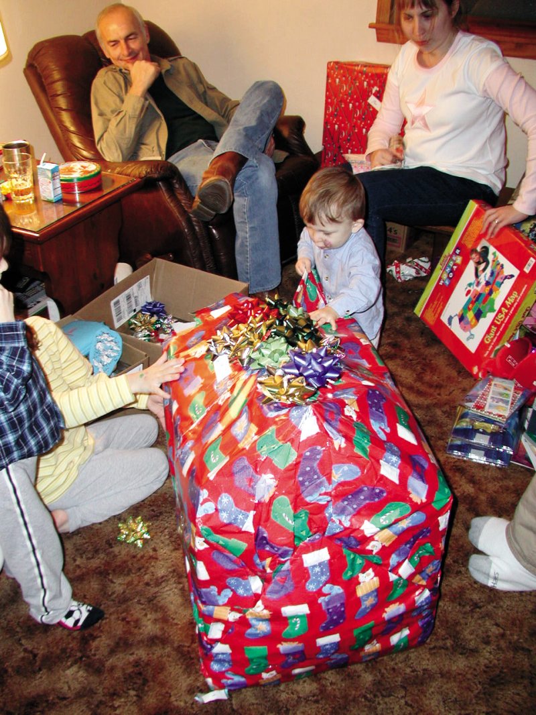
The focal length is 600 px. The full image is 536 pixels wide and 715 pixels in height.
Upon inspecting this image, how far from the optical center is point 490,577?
1.51 metres

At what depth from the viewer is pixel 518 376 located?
191 cm

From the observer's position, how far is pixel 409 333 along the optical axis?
2412 mm

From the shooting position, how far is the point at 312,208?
65.1 inches

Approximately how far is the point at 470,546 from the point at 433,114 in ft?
4.87

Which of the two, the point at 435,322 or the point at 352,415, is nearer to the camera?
the point at 352,415

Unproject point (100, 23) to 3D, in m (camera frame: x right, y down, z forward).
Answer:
(-0.68, -1.36, 2.46)

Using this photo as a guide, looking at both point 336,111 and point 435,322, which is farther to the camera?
point 336,111

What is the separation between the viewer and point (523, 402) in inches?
73.0

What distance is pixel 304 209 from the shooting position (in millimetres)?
1680

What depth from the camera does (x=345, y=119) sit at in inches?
117

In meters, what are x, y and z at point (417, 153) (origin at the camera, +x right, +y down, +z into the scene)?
(0.57, -0.77, 2.28)

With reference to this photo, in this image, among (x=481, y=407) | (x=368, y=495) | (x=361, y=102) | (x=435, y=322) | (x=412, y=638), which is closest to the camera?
(x=368, y=495)

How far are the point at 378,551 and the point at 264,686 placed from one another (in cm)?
46

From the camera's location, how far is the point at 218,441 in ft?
3.90

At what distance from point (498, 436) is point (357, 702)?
91 cm

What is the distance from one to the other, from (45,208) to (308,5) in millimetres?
1865

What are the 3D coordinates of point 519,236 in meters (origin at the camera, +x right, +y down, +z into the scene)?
(0.84, -0.40, 2.00)

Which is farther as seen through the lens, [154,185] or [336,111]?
[336,111]

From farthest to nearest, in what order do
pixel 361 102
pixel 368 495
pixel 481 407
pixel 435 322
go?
pixel 361 102, pixel 435 322, pixel 481 407, pixel 368 495

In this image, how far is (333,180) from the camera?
5.36 ft

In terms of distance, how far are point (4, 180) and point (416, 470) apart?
175 cm

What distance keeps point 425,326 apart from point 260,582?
5.11 feet
